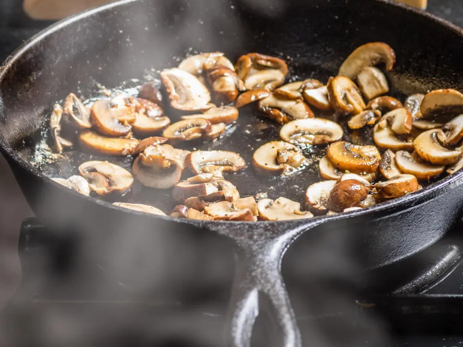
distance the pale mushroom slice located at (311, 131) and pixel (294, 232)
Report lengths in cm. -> They're about 14.3 centimeters apart.
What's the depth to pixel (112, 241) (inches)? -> Around 13.2 inches.
